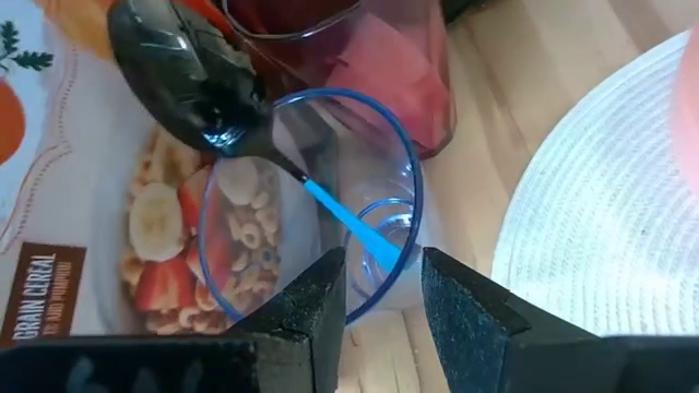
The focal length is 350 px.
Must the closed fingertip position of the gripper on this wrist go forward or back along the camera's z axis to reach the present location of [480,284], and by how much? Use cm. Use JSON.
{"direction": "back", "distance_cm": 3.1}

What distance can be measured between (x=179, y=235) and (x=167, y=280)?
20 mm

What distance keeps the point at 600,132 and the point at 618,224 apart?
5.8cm

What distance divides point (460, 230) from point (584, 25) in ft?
0.549

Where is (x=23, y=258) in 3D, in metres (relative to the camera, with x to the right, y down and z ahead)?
(-0.104, 0.018, 0.110)

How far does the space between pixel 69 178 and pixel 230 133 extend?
0.057m

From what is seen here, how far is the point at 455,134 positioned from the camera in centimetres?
25.9

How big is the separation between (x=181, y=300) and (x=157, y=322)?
0.013 m

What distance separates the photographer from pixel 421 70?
0.601 feet

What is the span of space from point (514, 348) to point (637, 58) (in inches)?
9.99

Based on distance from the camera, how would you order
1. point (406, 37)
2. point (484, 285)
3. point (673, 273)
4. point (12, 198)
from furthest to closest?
point (673, 273) > point (406, 37) > point (12, 198) > point (484, 285)

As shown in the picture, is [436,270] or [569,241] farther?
[569,241]

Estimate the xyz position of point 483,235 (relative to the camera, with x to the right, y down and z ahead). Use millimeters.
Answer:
(86, 23, 231)

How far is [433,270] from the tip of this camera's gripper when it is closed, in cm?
2.1

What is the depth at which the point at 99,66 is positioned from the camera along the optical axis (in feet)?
0.446

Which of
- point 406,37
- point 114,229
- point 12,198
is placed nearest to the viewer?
point 12,198

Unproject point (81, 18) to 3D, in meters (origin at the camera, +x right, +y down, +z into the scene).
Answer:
(-0.102, -0.068, 0.132)

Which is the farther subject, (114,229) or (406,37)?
(406,37)

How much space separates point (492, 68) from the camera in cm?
26.2

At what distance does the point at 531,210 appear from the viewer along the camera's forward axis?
0.221m

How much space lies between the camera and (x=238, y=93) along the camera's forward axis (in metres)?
0.135

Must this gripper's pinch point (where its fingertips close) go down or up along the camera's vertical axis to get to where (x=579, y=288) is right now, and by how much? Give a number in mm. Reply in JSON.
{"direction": "down", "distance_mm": 31}

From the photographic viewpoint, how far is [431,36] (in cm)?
17.4

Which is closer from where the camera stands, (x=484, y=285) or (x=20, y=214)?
(x=484, y=285)

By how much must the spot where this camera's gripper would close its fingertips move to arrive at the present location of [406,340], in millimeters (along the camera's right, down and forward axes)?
(26, 73, 123)

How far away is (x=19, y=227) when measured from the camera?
0.361 ft

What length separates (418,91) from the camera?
0.631ft
